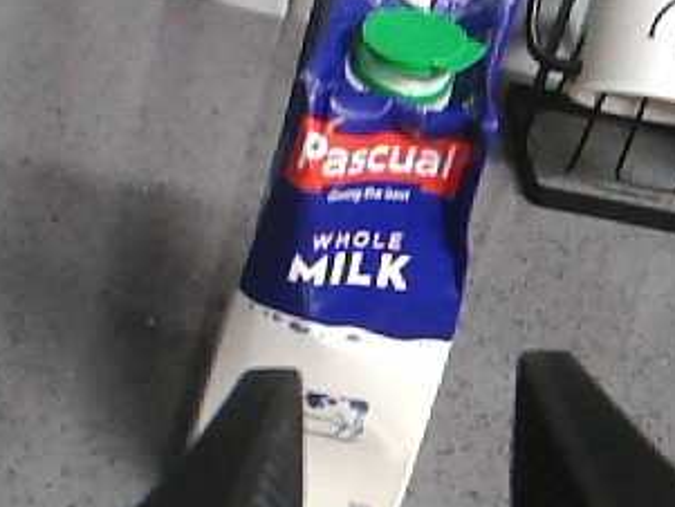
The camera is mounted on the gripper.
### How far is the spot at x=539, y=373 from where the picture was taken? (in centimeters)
Around 10.7 cm.

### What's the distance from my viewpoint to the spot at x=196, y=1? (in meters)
Close to 0.740 m.

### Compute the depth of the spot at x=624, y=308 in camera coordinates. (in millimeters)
Somewhere near 566 mm.

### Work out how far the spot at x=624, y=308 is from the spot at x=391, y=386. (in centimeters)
25.7 cm or so.

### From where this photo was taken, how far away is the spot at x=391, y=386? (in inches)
Depth: 13.6 in.

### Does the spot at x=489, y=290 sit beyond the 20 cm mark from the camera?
yes

